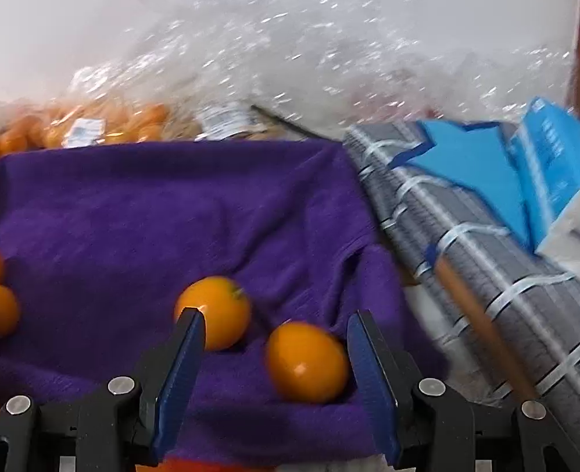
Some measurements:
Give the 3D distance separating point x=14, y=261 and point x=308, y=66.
About 32.5 cm apart.
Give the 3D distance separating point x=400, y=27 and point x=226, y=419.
About 40.4 cm apart.
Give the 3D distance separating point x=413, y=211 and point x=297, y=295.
About 7.9 cm apart.
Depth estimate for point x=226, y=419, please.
11.2 cm or so.
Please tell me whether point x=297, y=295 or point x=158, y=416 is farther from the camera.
Looks like point x=297, y=295.
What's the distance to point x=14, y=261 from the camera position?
I'd estimate 20.4 cm.
